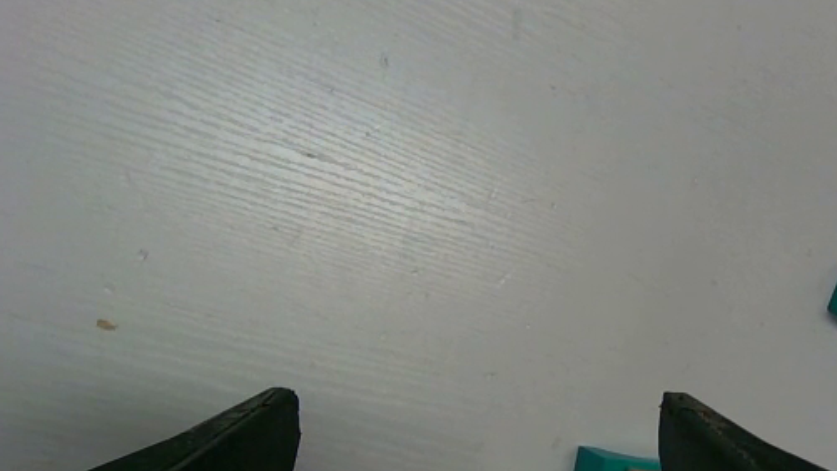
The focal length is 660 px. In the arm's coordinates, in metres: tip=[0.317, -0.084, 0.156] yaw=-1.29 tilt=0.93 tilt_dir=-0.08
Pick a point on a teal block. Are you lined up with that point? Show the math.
Teal block: at (602, 468)
Going straight down, the gripper lands at: (347, 362)
Error right in the image ≈ 0.113 m
Error up in the image ≈ -0.051 m
Image right, in the arm's axes = (cos(yaw), sin(yaw)) = (cos(-1.29), sin(-1.29)) = (0.277, -0.961)
Image up, in the arm's axes = (-sin(yaw), cos(yaw)) = (0.961, 0.277)
Move = error right * image right + error up * image up = 0.113 * (0.277, -0.961) + (-0.051) * (0.961, 0.277) = (-0.018, -0.123) m
New position = tip + move = (0.317, -0.084) + (-0.018, -0.123) = (0.299, -0.207) m
Distance to move = sqrt((-0.018)^2 + (-0.123)^2) = 0.124 m
Lined up (within 0.02 m)? 0.124 >= 0.02, so no
